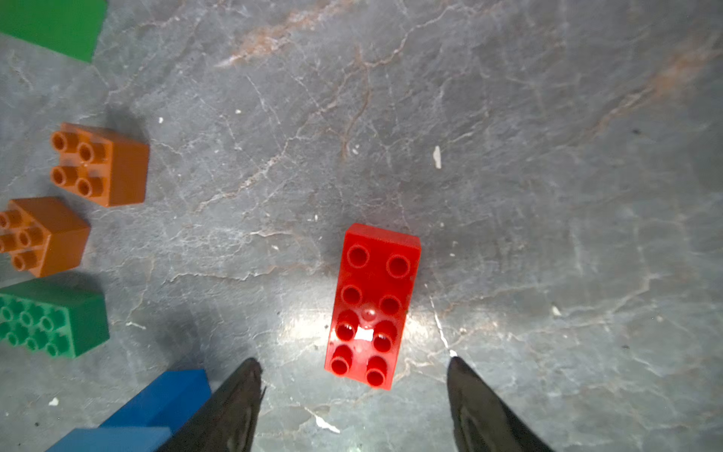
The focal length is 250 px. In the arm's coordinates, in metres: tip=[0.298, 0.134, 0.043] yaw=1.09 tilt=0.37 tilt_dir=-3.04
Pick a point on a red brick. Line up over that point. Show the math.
Red brick: at (371, 305)
Where the gripper would land: (361, 349)
Offset right in the picture ≈ 0.004 m
Offset up in the picture ≈ 0.019 m
Picture right, in the arm's axes = (cos(yaw), sin(yaw)) = (cos(1.09), sin(1.09)) = (0.462, 0.887)
Picture up, in the arm's axes = (-sin(yaw), cos(yaw)) = (-0.887, 0.462)
Move = offset right * picture right + offset up * picture up = 0.004 * (0.462, 0.887) + 0.019 * (-0.887, 0.462) = (-0.015, 0.012) m
New position = tip + move = (0.298, 0.134) + (-0.015, 0.012) = (0.283, 0.146) m
Length of the move = sqrt((-0.015)^2 + 0.012^2) = 0.019 m
Lined up to begin with (within 0.02 m)? 0.019 < 0.02, so yes
